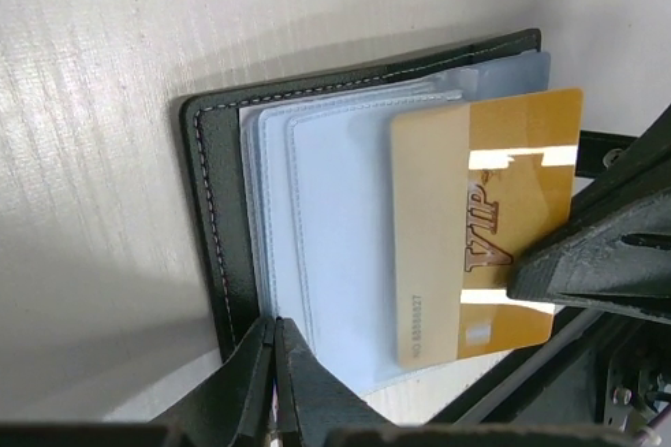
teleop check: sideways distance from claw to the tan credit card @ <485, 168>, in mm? 59 millimetres right
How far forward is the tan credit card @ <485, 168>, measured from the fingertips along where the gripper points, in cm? 3.2 centimetres
